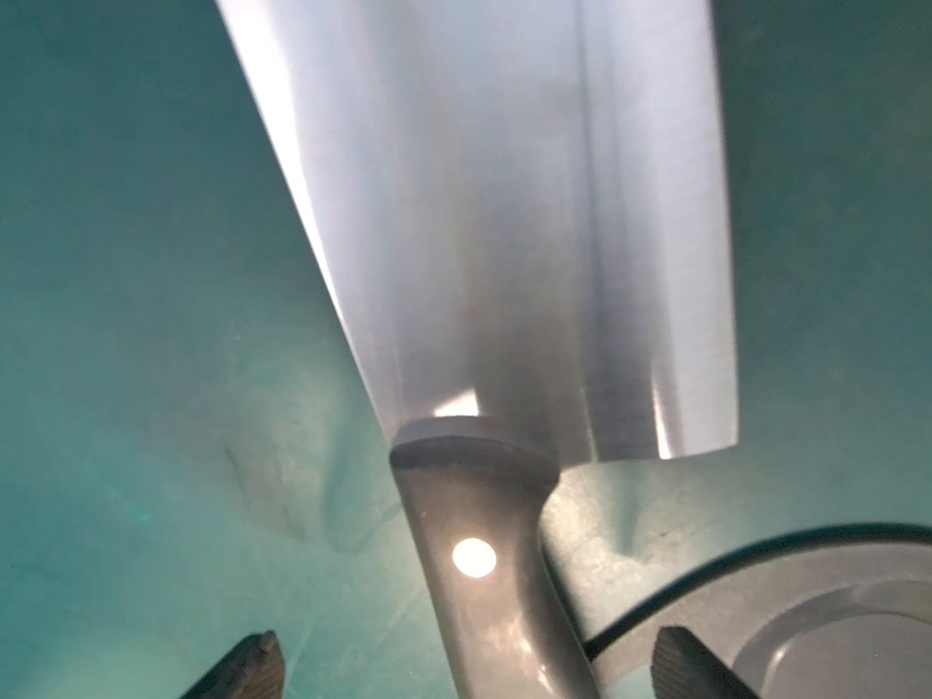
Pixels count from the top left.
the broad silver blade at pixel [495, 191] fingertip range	82 mm.
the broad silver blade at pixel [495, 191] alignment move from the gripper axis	Right 4 mm, then up 80 mm.
